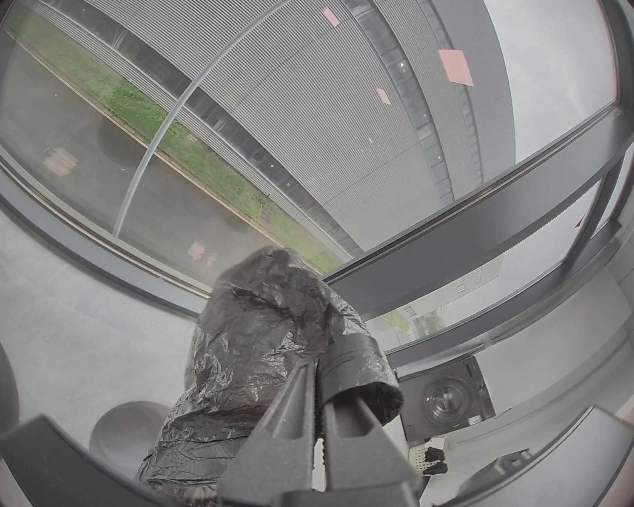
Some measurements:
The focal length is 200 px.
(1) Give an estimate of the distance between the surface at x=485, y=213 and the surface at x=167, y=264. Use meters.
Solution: Close to 0.94 m.
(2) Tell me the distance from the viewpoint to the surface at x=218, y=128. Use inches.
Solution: It's about 12 in away.
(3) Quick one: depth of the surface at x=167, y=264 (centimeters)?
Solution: Estimated at 52 cm.
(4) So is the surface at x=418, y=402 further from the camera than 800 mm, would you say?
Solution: yes
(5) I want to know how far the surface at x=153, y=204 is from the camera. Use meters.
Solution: I'd estimate 0.38 m.
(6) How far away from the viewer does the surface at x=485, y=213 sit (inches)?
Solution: About 18 in.
